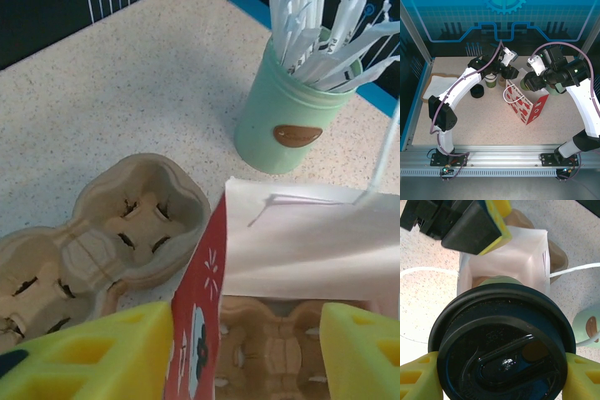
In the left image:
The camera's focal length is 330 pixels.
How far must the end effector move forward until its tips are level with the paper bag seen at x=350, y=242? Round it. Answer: 3 inches.
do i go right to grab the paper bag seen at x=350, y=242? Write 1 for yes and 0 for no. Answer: 1
